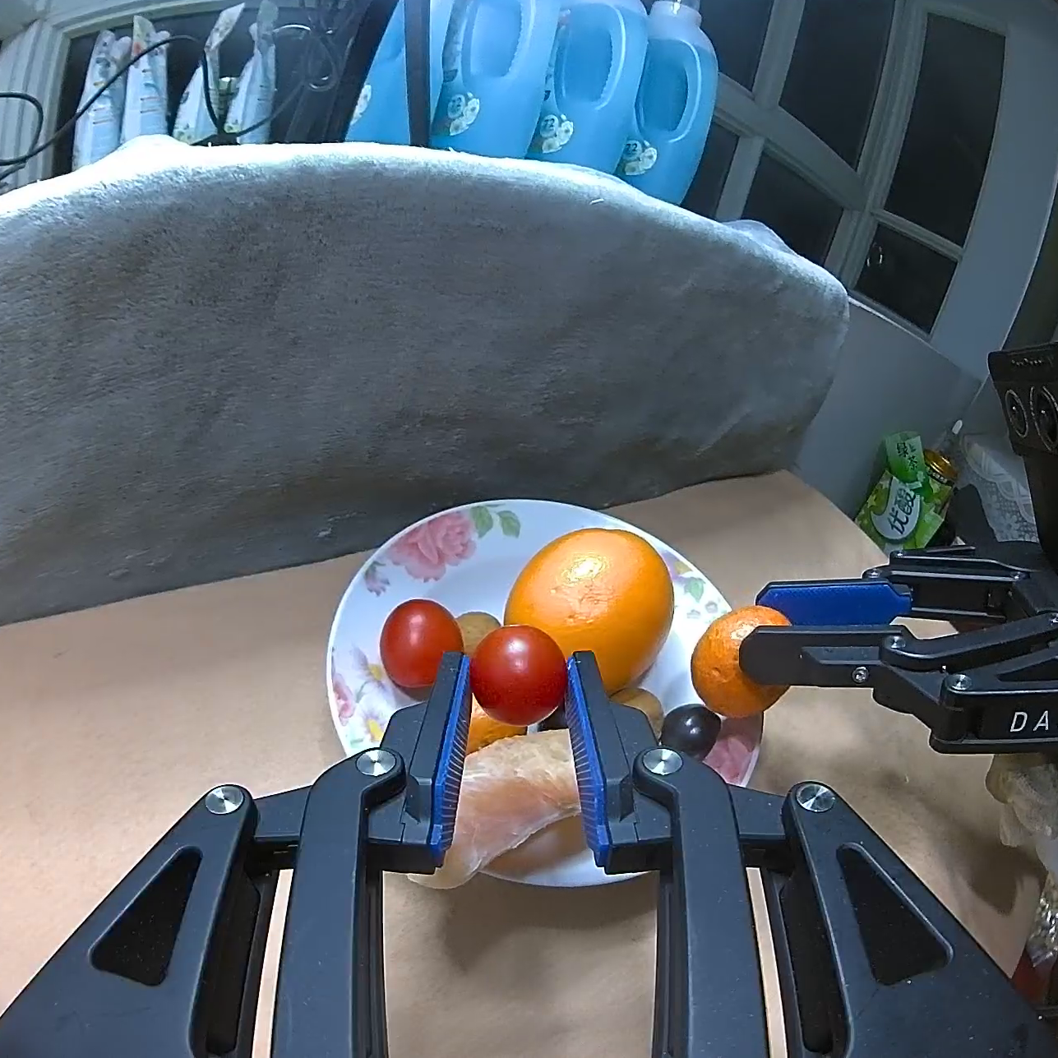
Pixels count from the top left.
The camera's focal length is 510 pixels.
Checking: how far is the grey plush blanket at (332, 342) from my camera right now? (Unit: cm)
17.1 cm
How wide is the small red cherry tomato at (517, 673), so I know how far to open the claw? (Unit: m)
0.023 m
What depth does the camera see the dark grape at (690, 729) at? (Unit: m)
0.174 m
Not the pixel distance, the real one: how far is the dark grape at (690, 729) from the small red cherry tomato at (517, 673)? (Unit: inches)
3.9 in
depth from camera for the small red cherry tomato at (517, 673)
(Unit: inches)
4.4 in
